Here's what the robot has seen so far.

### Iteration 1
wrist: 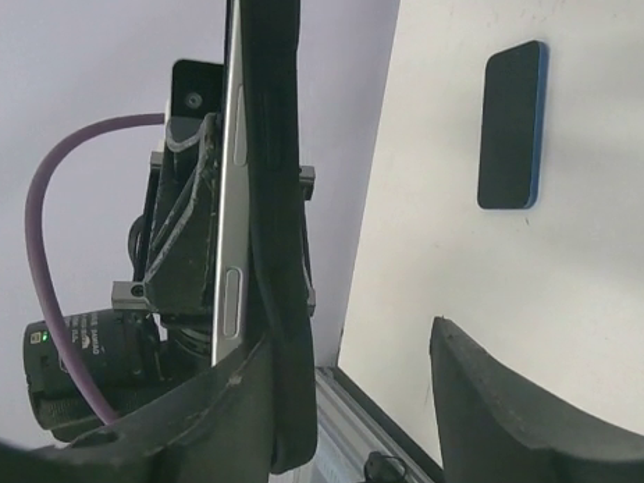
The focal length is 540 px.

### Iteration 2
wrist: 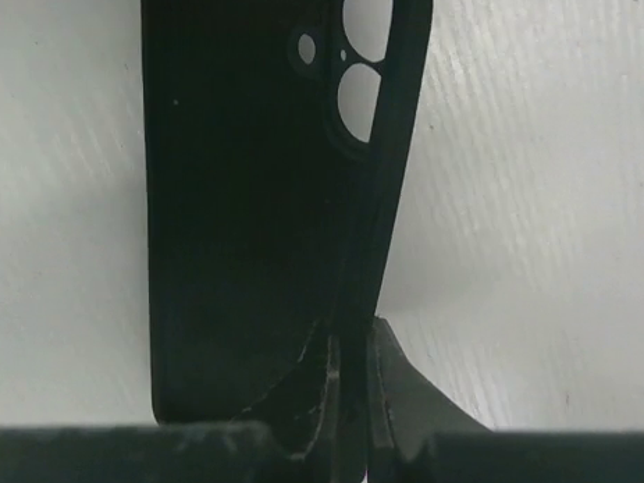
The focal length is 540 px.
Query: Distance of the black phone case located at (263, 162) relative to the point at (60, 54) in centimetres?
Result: 5.8
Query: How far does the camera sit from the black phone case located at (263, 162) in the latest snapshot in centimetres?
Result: 15.2
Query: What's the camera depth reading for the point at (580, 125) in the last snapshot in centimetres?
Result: 14.8
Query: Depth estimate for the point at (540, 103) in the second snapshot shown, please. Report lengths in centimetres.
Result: 14.6
